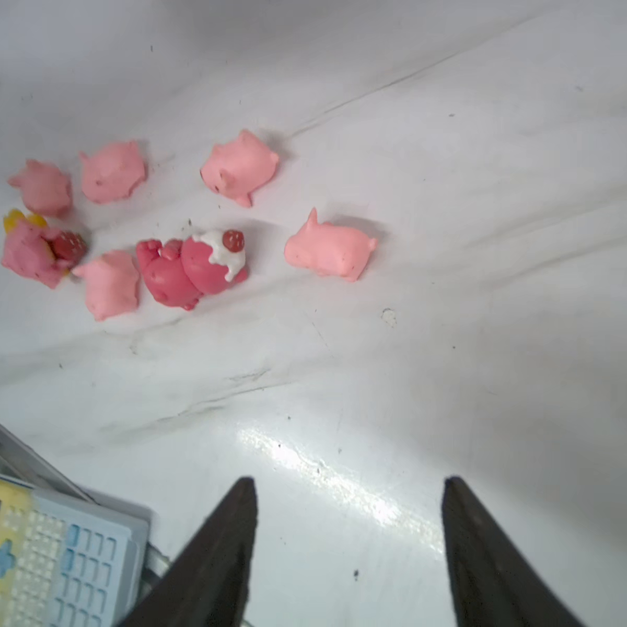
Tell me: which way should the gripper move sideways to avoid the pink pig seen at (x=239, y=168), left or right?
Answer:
right
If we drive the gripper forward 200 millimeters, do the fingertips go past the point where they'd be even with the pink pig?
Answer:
yep
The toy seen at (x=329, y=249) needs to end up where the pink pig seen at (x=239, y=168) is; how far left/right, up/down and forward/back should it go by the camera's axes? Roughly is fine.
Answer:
left 56 millimeters, then up 49 millimeters, then forward 31 millimeters
